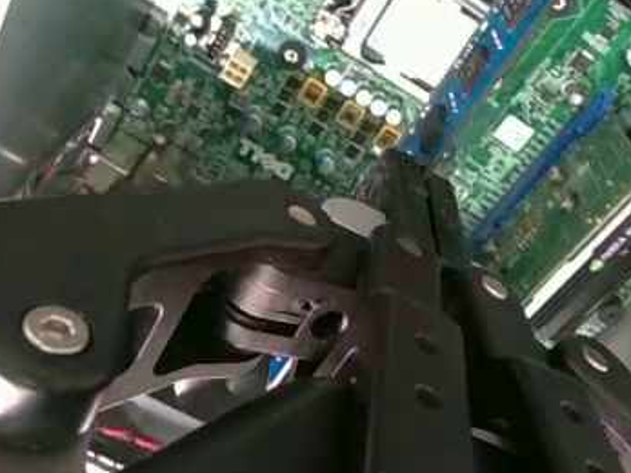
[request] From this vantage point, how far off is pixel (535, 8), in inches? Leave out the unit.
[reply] 6.5
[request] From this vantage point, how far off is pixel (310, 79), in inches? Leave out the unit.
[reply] 11.5
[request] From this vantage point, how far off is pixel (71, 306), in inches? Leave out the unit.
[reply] 3.1
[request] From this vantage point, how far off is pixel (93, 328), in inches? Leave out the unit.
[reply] 3.1
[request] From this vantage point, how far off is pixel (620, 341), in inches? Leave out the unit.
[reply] 13.0
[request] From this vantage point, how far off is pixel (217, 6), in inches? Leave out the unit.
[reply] 11.3
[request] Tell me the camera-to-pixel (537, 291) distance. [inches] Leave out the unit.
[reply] 10.1
